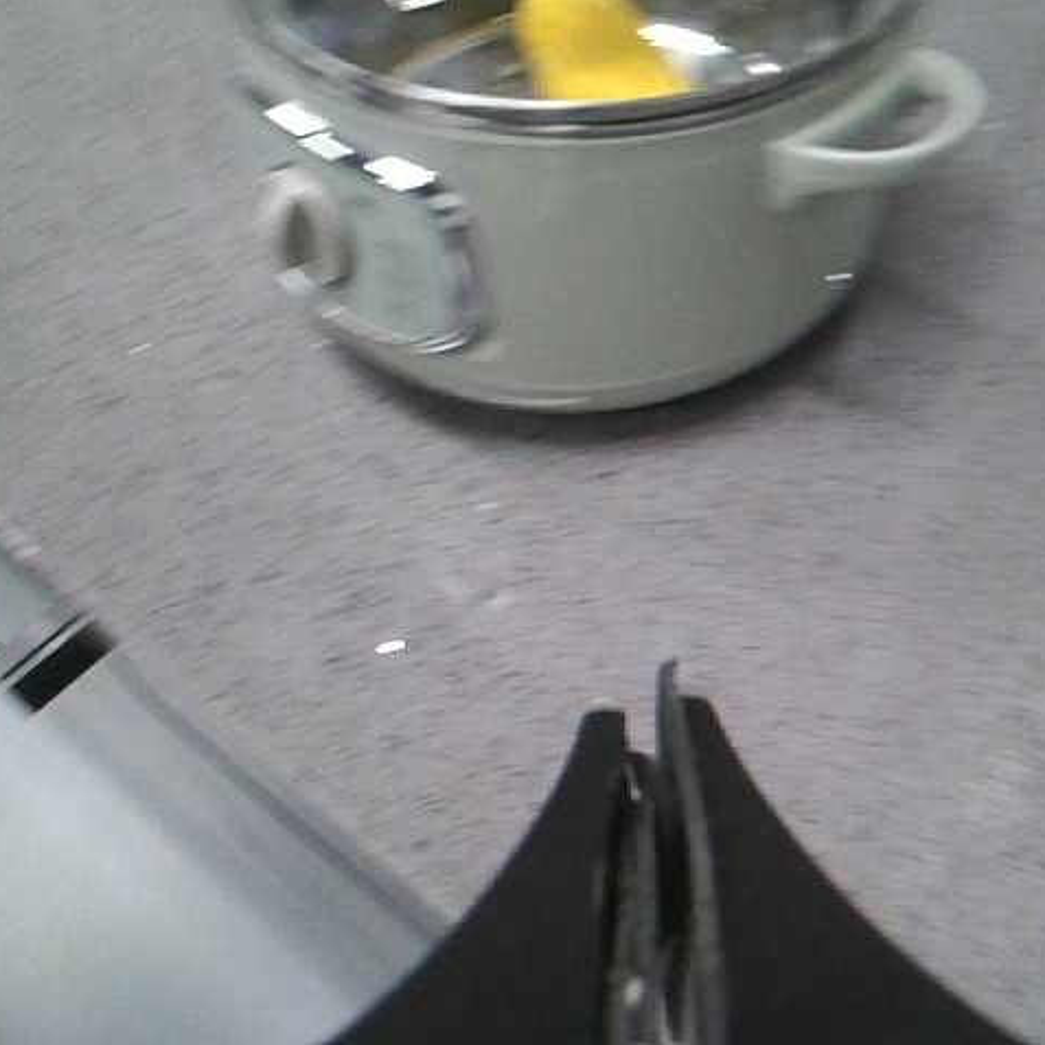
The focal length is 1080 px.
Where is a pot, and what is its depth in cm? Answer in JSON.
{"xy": [522, 250], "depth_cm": 33.2}
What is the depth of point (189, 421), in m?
0.42
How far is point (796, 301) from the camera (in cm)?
38.8
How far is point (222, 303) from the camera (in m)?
0.46
